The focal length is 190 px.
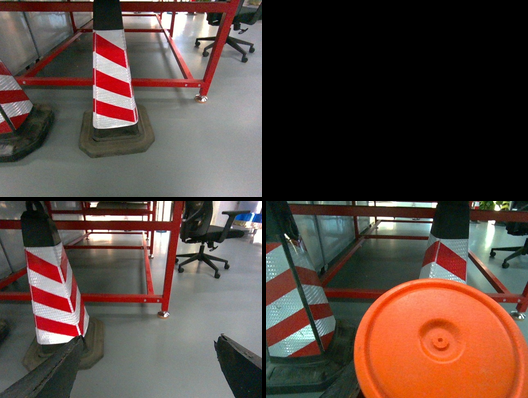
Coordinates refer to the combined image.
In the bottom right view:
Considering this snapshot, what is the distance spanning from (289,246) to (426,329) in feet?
1.967

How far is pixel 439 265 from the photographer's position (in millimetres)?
592

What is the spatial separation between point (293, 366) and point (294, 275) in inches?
13.77

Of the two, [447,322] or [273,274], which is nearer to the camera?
[447,322]

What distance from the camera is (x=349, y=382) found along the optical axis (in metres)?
0.067

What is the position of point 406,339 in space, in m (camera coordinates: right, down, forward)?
(0.003, 0.014, 0.063)

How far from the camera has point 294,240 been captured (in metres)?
0.568

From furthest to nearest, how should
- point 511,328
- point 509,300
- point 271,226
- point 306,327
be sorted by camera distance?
point 509,300 → point 306,327 → point 271,226 → point 511,328

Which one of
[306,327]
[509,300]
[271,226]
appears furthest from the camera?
[509,300]

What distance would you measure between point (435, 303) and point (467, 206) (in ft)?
1.968

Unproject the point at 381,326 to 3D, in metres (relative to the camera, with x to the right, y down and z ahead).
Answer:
(-0.005, 0.009, 0.063)

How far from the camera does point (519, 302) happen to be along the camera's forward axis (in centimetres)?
100.0

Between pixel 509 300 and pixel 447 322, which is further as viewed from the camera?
pixel 509 300

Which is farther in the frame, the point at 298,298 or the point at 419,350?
the point at 298,298

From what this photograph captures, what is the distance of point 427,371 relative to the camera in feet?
0.203

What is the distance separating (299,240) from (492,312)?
652 millimetres

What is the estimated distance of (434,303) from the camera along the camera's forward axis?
6.3 cm

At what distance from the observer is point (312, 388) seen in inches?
26.27

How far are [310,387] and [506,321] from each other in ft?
2.466

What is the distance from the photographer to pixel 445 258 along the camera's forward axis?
0.586 m

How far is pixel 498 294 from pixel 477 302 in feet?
3.532

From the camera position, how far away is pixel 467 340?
0.062m

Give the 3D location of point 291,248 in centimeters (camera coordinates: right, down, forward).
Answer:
(-30.6, -14.9, 55.5)
